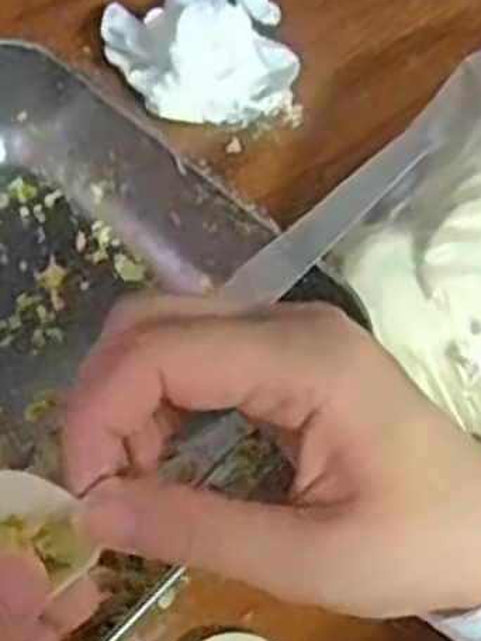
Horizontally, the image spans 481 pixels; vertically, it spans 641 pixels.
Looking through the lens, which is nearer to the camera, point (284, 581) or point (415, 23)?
point (284, 581)

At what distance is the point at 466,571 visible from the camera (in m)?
0.250

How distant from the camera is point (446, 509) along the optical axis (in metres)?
0.246

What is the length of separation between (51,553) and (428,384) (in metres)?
0.164

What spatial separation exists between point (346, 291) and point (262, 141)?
0.385 ft

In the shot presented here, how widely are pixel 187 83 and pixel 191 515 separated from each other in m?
0.237

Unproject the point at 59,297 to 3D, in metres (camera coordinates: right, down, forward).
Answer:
(-0.070, -0.009, 0.380)

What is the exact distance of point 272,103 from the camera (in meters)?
0.442

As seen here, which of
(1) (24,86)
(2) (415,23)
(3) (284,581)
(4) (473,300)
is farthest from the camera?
(2) (415,23)

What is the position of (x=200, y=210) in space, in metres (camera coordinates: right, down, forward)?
(-0.016, -0.041, 0.382)

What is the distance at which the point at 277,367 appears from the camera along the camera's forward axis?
0.234 metres

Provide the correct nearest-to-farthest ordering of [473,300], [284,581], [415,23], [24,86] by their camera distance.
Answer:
1. [284,581]
2. [473,300]
3. [24,86]
4. [415,23]

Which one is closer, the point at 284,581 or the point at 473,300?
the point at 284,581

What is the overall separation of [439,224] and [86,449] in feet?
0.612

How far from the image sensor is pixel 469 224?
36.8 centimetres

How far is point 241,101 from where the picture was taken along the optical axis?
0.436 meters

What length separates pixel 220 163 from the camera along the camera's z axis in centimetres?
43.0

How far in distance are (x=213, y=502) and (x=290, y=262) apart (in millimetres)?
128

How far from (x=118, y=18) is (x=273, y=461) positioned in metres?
0.257

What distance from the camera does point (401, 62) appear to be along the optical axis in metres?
0.485

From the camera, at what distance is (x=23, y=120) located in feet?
1.321

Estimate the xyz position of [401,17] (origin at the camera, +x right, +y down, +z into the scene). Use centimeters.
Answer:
(7.1, -13.5, 48.9)
